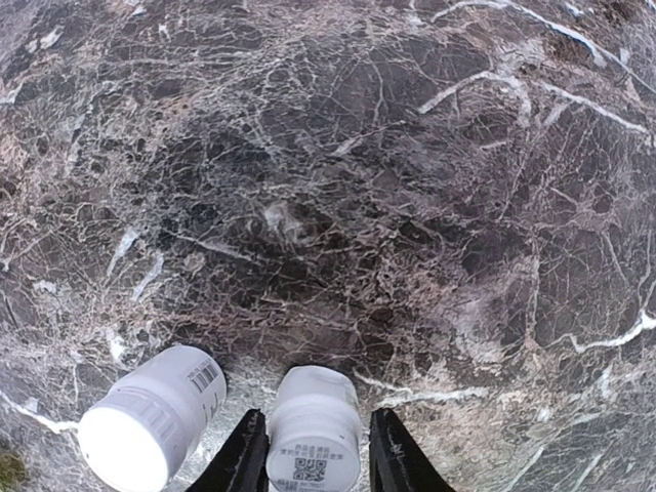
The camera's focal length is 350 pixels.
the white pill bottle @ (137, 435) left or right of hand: left
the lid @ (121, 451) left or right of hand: left
